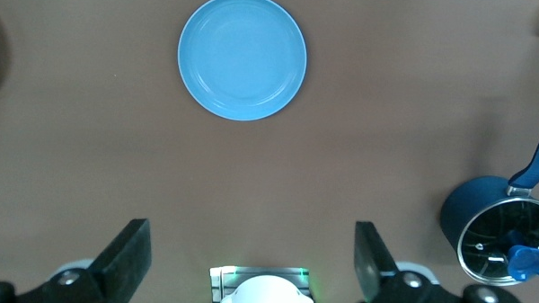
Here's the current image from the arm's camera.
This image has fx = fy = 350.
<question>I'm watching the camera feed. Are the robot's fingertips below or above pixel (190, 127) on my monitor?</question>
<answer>Below.</answer>
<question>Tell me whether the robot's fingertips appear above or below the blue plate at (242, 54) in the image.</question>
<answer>Below.</answer>
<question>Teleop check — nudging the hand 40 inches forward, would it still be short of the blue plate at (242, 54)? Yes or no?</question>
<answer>No.</answer>
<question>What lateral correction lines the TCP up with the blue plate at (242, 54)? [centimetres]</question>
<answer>Left 4.4 centimetres.</answer>
